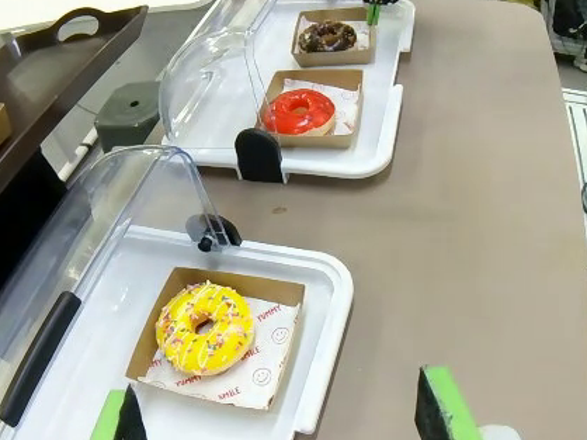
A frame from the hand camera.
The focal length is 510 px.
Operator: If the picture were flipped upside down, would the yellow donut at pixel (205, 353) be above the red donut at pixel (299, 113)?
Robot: Yes
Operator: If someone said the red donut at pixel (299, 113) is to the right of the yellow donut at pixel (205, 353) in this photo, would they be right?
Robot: Yes
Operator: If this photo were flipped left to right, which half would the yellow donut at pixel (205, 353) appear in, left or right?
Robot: Right
